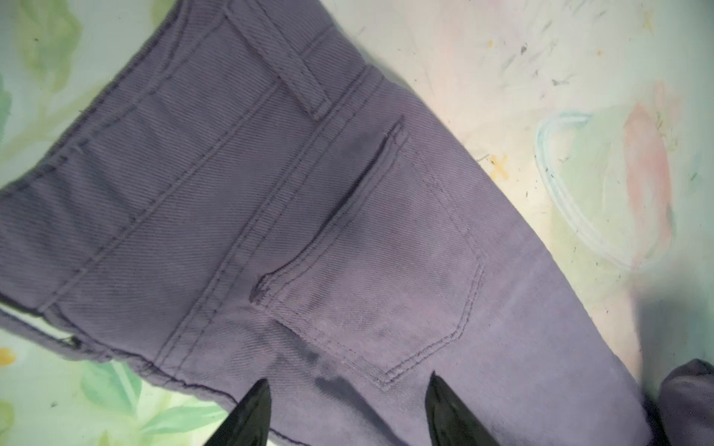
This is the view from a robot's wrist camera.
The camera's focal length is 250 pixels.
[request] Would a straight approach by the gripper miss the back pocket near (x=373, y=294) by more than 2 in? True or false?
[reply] false
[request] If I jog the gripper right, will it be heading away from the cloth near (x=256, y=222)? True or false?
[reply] true
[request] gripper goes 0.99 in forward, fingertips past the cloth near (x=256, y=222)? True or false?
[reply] false
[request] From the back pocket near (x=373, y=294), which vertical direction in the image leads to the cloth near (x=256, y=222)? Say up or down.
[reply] up
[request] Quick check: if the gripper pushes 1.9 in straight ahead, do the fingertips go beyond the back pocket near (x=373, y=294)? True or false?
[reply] false
